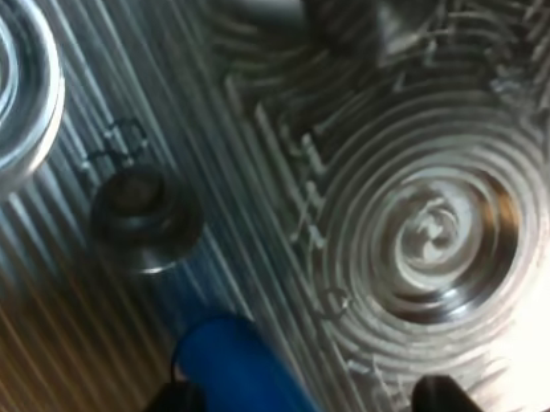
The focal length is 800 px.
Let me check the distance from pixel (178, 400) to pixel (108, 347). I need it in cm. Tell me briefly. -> From pixel (178, 400) to pixel (108, 347) it is 3.9 cm.
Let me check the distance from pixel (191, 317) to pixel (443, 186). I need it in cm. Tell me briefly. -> From pixel (191, 317) to pixel (443, 186) it is 5.1 cm.
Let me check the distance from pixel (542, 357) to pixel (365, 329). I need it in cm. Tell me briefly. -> From pixel (542, 357) to pixel (365, 329) it is 4.1 cm.
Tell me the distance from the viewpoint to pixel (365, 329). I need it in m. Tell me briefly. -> Measured from the camera, pixel (365, 329) is 0.151 m away.
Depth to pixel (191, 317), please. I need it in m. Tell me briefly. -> Pixel (191, 317) sits 0.139 m from the camera.
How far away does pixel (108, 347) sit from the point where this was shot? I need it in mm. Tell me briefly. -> Looking through the camera, pixel (108, 347) is about 137 mm away.
